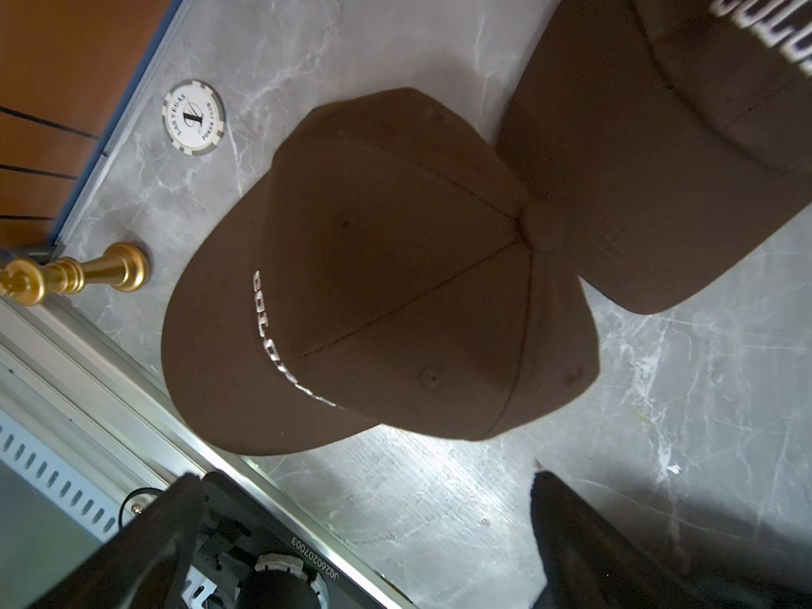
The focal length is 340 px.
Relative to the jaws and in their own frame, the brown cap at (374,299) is 0.2 centimetres to the right, 3.7 centimetres up and 3.8 centimetres forward.
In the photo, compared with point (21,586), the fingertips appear higher.
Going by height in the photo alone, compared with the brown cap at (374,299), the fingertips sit lower.
